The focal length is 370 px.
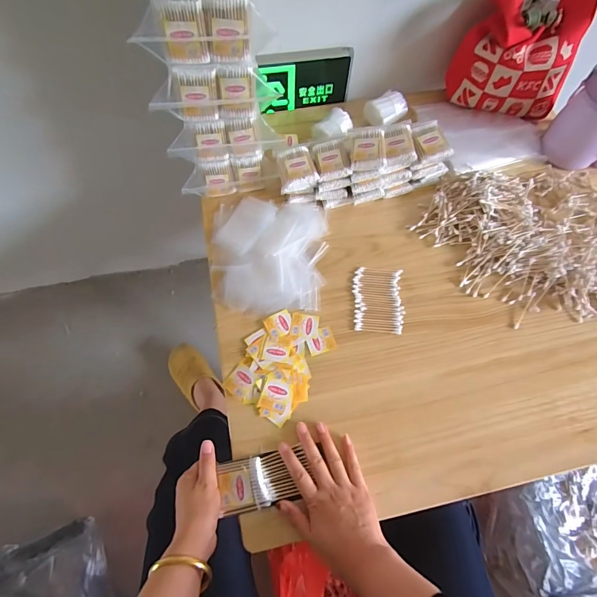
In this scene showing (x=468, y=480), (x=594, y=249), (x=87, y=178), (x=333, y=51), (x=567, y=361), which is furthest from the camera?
(x=87, y=178)

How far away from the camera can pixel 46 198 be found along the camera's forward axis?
1.27m

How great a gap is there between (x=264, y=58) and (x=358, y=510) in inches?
29.91

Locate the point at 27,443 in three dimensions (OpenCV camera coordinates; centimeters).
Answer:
(-69.2, 36.9, 93.5)

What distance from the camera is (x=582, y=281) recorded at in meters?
0.58

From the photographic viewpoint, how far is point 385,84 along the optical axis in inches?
30.25

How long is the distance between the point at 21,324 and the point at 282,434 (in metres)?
0.99

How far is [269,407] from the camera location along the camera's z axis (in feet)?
1.68

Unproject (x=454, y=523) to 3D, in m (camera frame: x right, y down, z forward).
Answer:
(0.230, 0.330, 0.538)

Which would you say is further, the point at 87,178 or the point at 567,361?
the point at 87,178

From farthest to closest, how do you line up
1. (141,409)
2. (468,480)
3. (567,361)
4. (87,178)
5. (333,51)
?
1. (87,178)
2. (141,409)
3. (333,51)
4. (567,361)
5. (468,480)

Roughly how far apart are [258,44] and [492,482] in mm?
832

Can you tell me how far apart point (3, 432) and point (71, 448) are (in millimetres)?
175

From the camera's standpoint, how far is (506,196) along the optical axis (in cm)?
63.2

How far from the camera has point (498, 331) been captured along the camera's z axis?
1.839 feet

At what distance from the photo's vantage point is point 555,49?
660 mm

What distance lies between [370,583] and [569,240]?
1.978 ft

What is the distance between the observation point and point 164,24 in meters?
0.45

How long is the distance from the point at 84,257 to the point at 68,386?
577mm

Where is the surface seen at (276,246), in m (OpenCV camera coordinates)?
(-0.036, -0.087, 0.611)

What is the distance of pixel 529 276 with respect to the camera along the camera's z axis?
59.6 centimetres

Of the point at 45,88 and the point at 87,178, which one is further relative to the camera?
the point at 87,178

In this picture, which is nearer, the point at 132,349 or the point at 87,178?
the point at 132,349
